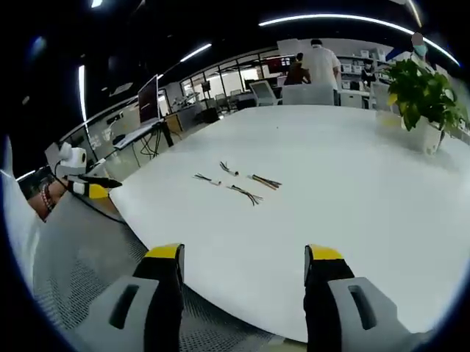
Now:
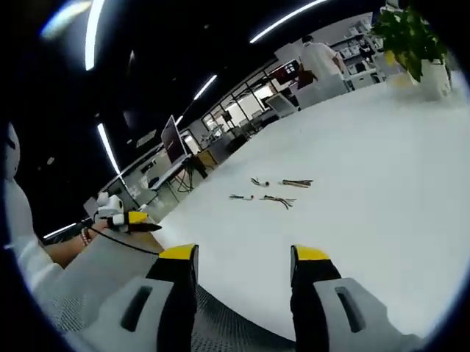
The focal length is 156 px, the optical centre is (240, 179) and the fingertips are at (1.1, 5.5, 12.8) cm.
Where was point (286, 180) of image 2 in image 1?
[256, 176]
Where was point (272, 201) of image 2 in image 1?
[239, 193]
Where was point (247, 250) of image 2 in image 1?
[211, 237]
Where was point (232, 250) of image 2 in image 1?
[195, 235]
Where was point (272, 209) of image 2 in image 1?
[238, 201]
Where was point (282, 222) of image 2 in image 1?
[248, 217]
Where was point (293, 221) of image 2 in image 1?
[259, 219]
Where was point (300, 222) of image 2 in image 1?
[266, 221]
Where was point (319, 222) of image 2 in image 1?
[282, 226]
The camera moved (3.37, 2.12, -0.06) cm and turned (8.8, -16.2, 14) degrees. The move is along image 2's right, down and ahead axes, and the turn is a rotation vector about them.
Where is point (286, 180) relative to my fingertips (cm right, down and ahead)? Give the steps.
Same point in image 1: (256, 176)
Lens distortion: too large to triangulate
Depth by eye ≈ 31.7 cm
Right of the camera ≈ 9.7 cm
Down from the camera ≈ 0.2 cm
Offset = (right, down, depth) - fingertips = (9.7, 0.2, 31.7) - (1.1, 5.5, 12.8) = (8.6, -5.3, 18.9) cm
Between the fingers? no
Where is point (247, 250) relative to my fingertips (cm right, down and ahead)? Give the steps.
Same point in image 1: (211, 237)
Lens distortion: too large to triangulate
Depth by eye ≈ 21.4 cm
Right of the camera ≈ 1.0 cm
Down from the camera ≈ 10.4 cm
Offset = (right, down, depth) - fingertips = (1.0, 10.4, 21.4) - (1.1, 5.5, 12.8) = (-0.1, 4.9, 8.6) cm
Between the fingers? no
